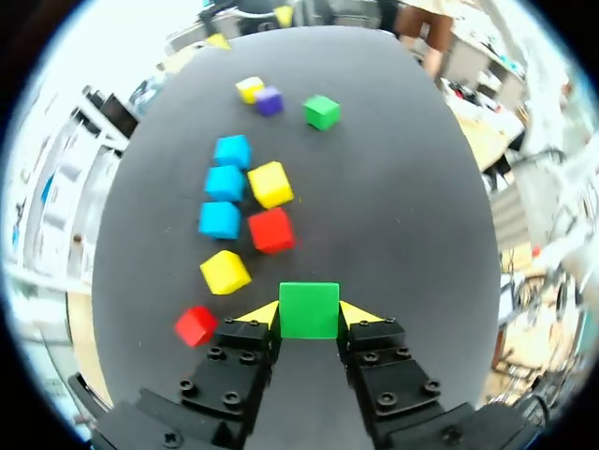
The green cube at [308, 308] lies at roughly 9.5 cm from the camera.
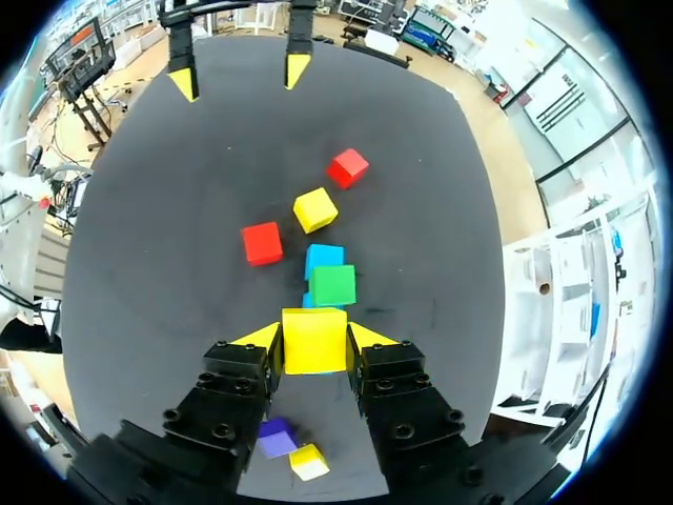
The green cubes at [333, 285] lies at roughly 16.1 cm from the camera.
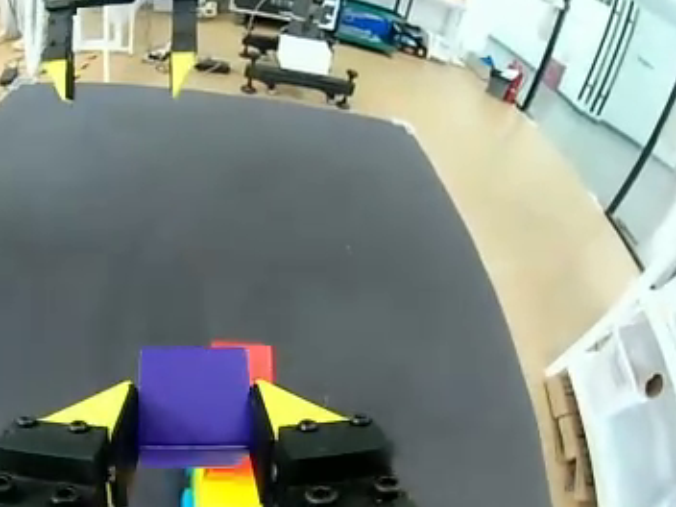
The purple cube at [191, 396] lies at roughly 9.1 cm from the camera.
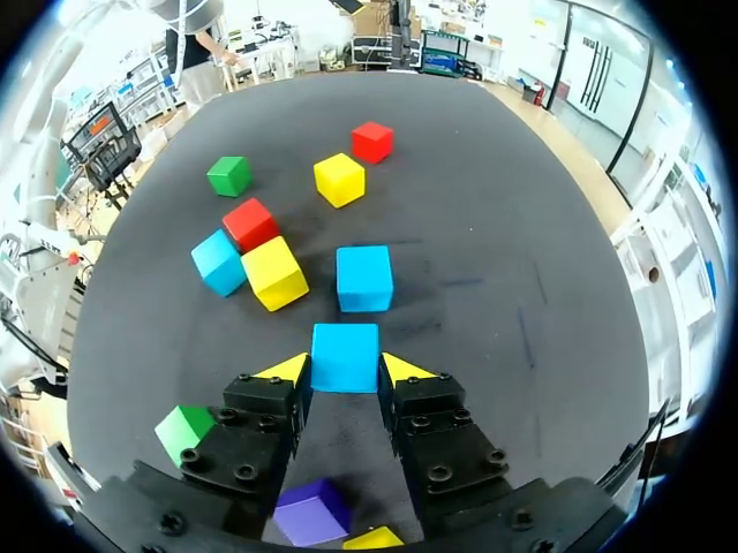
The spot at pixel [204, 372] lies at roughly 13.1 cm from the camera.
